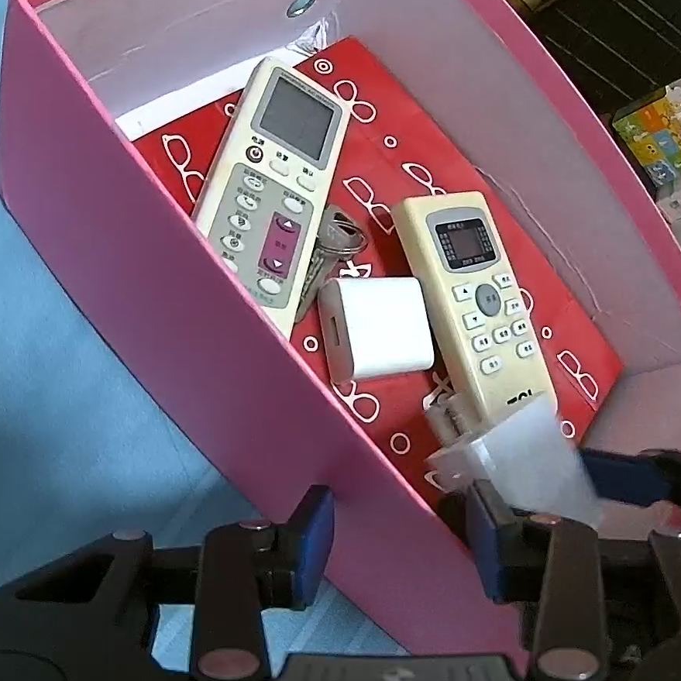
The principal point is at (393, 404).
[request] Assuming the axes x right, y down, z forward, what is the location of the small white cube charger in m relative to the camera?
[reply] (-0.006, -0.014, 0.231)
